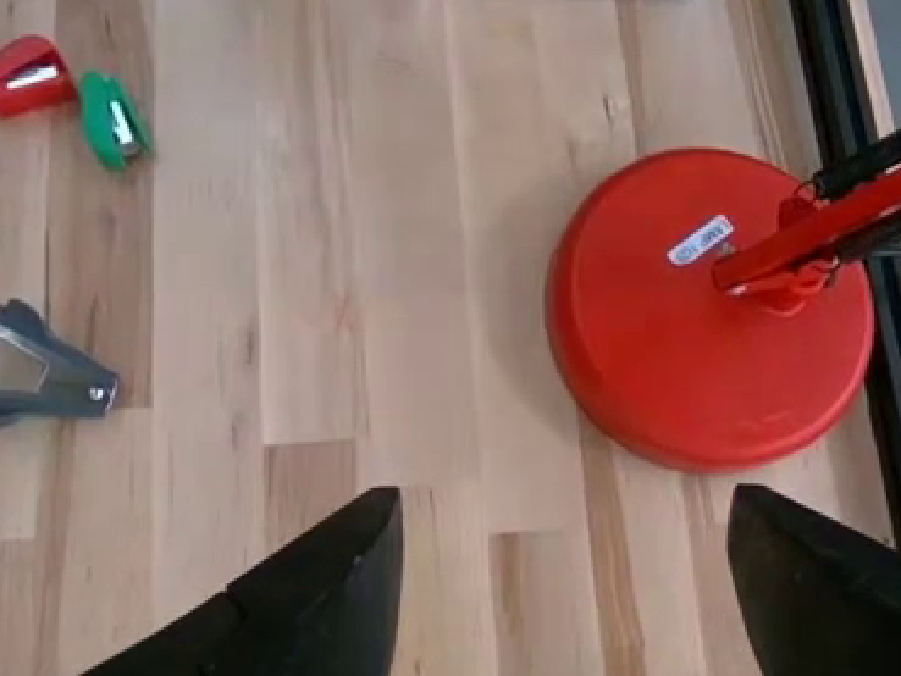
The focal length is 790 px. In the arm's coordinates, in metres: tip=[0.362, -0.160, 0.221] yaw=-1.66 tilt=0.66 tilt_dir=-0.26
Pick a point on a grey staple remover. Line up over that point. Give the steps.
Grey staple remover: pixel (81, 386)
Going straight down, the gripper lands at: (458, 579)
Error right in the image ≈ -0.151 m
Error up in the image ≈ 0.072 m
Image right, in the arm's axes = (cos(yaw), sin(yaw)) = (cos(-1.66), sin(-1.66)) = (-0.089, -0.996)
Image up, in the arm's axes = (-sin(yaw), cos(yaw)) = (0.996, -0.089)
Move = error right * image right + error up * image up = -0.151 * (-0.089, -0.996) + 0.072 * (0.996, -0.089) = (0.085, 0.144) m
Target = tip + move = (0.362, -0.160) + (0.085, 0.144) = (0.447, -0.016) m
Length of the move = sqrt(0.085^2 + 0.144^2) = 0.167 m
Lined up before the move (within 0.02 m)? 0.167 >= 0.02, so no
